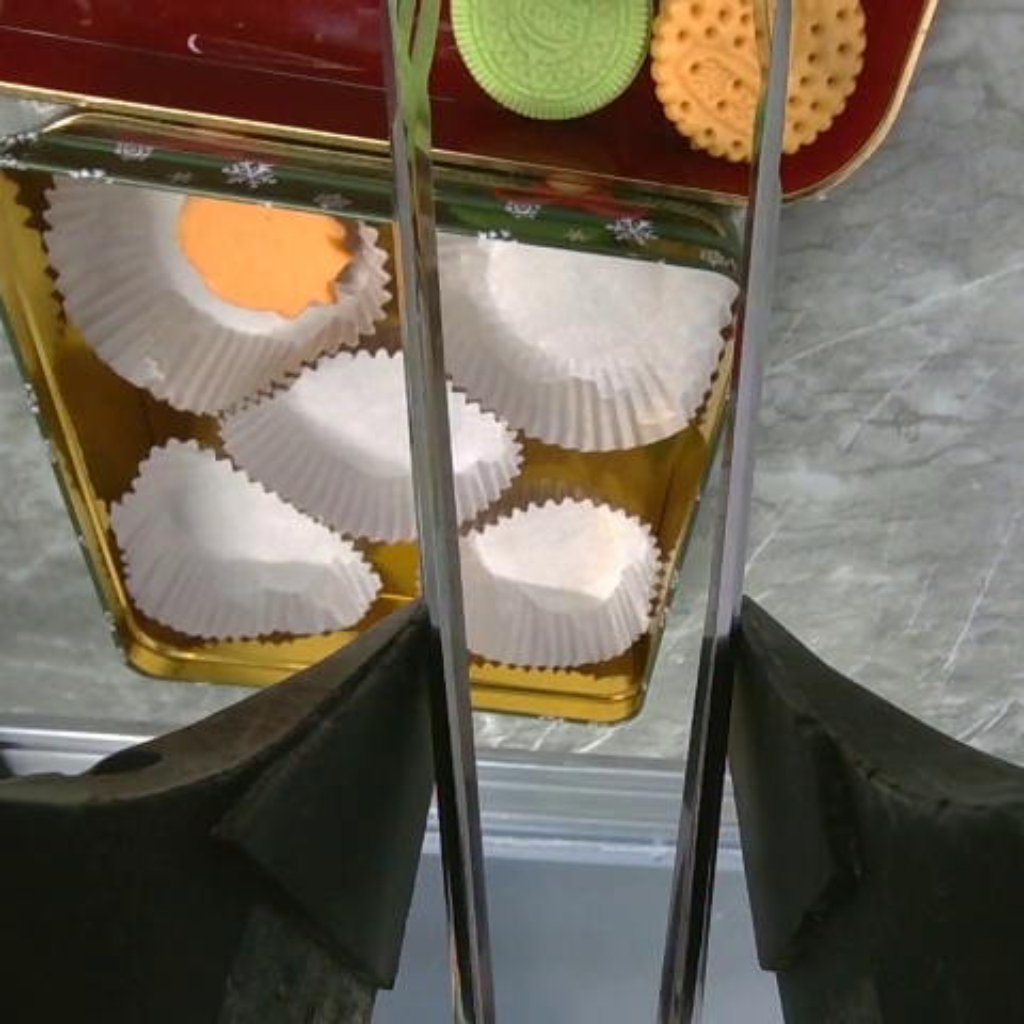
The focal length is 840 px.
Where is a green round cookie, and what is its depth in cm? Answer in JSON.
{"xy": [549, 48], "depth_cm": 18.9}
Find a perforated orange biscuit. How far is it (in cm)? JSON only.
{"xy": [822, 65], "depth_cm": 18.9}
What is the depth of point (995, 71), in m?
0.20
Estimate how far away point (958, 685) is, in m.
0.36
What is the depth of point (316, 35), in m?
0.20
